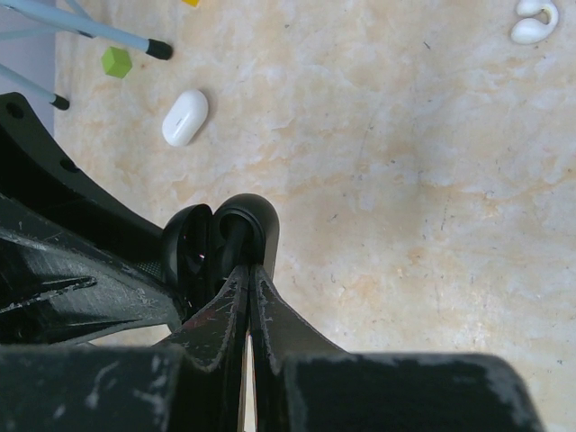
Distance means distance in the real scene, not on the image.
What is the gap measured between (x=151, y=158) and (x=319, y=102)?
0.236 m

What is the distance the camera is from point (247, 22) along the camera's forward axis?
37.7 centimetres

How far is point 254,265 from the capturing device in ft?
0.466

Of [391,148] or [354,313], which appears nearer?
[391,148]

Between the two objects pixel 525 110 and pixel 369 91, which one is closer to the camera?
pixel 525 110

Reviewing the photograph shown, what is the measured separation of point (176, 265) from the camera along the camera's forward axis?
0.138 meters

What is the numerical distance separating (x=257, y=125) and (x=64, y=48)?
422 mm

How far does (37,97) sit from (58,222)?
58.5 cm

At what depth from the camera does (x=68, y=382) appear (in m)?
0.031

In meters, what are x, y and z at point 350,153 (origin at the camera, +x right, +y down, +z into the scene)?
(0.050, -0.051, 0.321)

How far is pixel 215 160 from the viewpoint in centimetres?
40.7

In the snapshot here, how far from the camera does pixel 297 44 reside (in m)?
0.347

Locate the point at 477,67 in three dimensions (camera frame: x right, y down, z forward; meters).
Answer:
(0.126, -0.099, 0.269)

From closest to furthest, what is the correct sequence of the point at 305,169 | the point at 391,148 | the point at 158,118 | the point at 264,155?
1. the point at 391,148
2. the point at 305,169
3. the point at 264,155
4. the point at 158,118

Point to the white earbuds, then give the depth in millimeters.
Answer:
(530,20), 241 millimeters

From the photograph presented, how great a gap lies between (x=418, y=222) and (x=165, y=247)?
0.687ft

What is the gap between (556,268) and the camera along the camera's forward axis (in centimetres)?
24.8

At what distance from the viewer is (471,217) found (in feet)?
0.898
